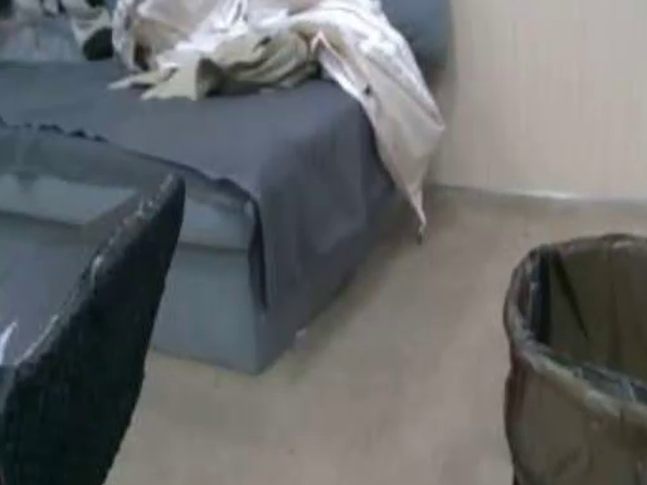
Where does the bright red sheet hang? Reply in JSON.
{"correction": "The sheet is dark gray, not bright red", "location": "over the side of the bed-like furniture"}

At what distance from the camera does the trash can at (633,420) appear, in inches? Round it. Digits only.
17

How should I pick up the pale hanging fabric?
Grasp a loose fold and lift it slowly so it doesn't drag other items along.

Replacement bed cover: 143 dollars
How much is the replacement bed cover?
The replacement bed cover costs 143 dollars.

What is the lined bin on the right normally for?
It is normally used for collecting trash.

